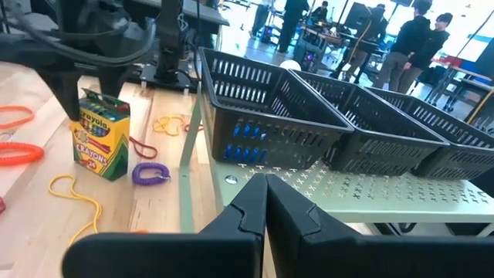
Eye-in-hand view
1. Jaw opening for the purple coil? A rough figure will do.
52 mm.
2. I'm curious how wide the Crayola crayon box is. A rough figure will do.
76 mm.
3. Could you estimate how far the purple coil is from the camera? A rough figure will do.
376 mm.
